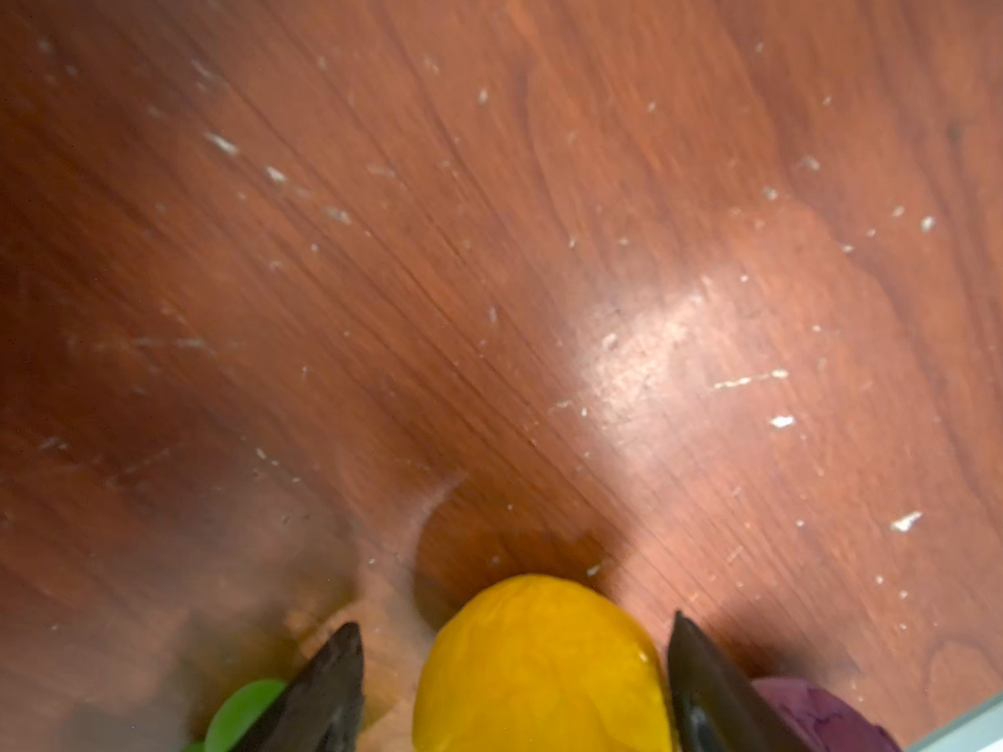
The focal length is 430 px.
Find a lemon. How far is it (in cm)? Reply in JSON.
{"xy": [544, 685], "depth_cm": 7.8}
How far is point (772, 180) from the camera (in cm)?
8.3
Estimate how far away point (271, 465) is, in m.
0.090
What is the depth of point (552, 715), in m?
0.075
